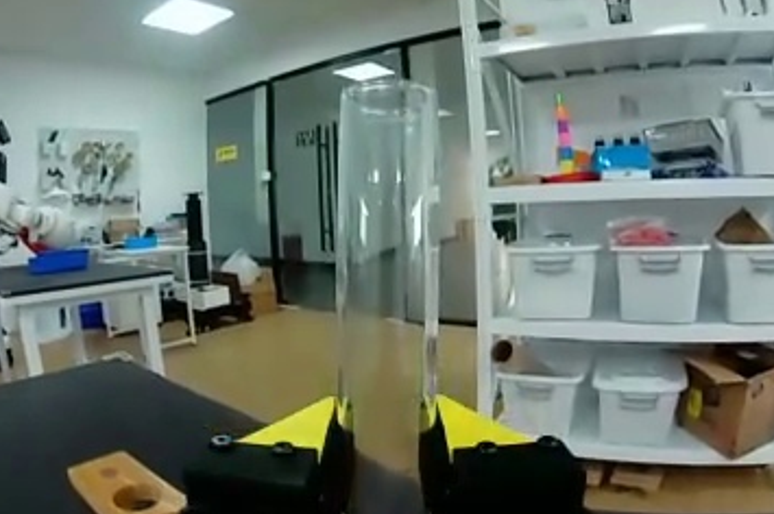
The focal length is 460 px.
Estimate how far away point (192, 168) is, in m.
4.812
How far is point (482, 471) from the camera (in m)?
0.076
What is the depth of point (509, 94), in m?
1.775
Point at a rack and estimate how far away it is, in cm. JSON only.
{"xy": [722, 49], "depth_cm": 119.4}
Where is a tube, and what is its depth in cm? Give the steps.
Location: (389, 153)
Endpoints: (339, 376), (434, 376)
Apparent size = 434 - 339 = 95 px
Physical size ≈ 2.0 cm
Distance = focal length · physical size / apparent size = 460 · 2.0 / 95 = 9.7 cm
